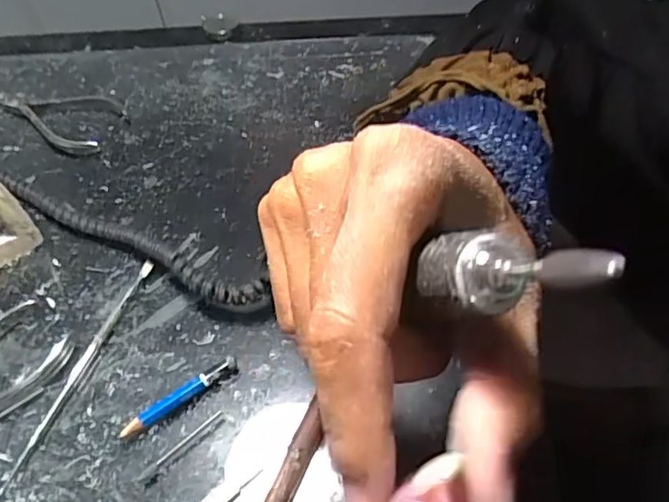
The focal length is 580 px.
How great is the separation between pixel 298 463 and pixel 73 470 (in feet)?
0.37

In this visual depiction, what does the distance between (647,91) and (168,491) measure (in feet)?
1.04

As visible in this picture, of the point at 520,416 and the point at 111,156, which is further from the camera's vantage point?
the point at 111,156

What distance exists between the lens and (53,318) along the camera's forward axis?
33.3 centimetres

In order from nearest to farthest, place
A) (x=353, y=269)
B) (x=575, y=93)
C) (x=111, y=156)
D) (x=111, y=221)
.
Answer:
(x=353, y=269)
(x=575, y=93)
(x=111, y=221)
(x=111, y=156)

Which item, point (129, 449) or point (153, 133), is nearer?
point (129, 449)

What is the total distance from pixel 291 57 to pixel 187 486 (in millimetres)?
338

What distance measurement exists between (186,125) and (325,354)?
0.35 m

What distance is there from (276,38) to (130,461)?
36.1 centimetres

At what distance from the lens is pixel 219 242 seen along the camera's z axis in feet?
1.18

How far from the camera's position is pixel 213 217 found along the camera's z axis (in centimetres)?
37.4

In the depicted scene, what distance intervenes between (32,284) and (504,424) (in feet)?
1.04

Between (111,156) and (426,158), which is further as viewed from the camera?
(111,156)

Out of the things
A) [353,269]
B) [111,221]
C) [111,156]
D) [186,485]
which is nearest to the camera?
[353,269]

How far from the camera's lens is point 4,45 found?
0.53 metres

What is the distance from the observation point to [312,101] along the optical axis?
0.44 m

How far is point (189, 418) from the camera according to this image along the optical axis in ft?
0.96

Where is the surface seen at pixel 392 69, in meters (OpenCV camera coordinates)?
(0.045, -0.142, 0.458)

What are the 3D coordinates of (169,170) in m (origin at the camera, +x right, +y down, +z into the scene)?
(-0.117, -0.057, 0.405)

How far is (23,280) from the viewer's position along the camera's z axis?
0.35m

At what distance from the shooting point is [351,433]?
4.67 inches

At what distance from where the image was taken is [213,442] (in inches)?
11.26

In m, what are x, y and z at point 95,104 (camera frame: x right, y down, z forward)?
(-0.187, -0.115, 0.447)
